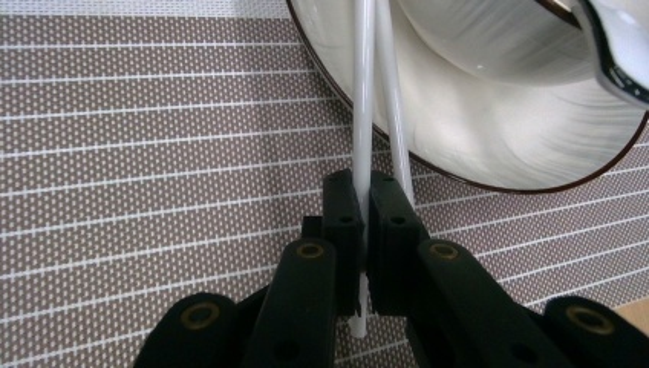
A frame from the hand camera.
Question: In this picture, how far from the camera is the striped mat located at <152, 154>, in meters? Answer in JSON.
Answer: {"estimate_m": 0.119}

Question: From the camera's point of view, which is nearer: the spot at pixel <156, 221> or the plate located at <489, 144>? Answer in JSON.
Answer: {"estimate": "spot at pixel <156, 221>"}

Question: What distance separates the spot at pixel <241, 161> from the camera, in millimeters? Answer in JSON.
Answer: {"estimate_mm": 126}

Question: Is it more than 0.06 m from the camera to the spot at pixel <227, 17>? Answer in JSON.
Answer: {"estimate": true}

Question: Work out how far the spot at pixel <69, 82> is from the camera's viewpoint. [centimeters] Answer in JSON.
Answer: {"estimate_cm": 11.6}

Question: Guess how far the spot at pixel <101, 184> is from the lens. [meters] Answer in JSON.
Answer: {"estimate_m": 0.113}

